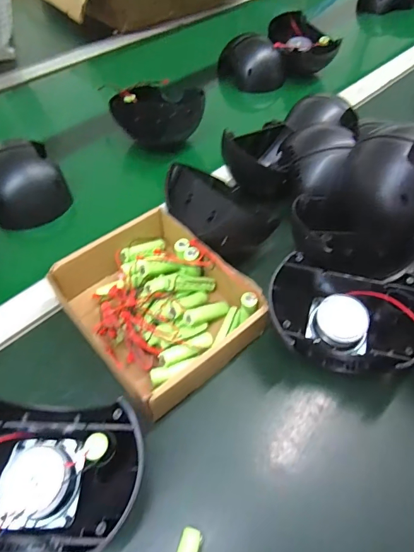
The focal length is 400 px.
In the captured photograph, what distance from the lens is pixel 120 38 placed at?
0.779 metres

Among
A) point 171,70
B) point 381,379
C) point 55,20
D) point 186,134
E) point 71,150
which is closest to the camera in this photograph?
point 381,379

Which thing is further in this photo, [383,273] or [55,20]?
[55,20]

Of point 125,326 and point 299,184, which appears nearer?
point 125,326

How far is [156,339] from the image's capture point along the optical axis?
36.7 centimetres

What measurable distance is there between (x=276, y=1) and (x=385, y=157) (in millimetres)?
796

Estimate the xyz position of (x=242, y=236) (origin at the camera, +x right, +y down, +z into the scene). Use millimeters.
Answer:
(37, -42, 413)

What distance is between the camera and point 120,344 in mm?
386

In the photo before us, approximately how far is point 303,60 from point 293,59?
0.057ft

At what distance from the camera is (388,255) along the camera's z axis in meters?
0.394

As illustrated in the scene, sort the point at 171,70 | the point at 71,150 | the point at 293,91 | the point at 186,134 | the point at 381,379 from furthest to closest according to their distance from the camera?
the point at 171,70
the point at 293,91
the point at 71,150
the point at 186,134
the point at 381,379

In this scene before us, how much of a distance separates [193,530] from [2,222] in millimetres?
383

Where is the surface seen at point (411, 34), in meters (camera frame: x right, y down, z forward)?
(0.509, -0.601, 0.937)

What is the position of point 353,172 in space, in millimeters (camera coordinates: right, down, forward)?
(150, -106, 398)

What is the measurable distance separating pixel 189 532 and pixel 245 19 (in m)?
0.976

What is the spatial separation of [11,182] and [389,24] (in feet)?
3.114

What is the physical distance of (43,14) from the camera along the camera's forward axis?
1007mm

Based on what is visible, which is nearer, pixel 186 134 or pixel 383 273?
pixel 383 273

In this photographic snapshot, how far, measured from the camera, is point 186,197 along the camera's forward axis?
419mm

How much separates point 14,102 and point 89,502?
2.419 ft

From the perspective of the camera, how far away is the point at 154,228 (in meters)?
0.439

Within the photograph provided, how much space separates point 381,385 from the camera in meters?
0.363

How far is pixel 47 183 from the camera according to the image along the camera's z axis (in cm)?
48.3
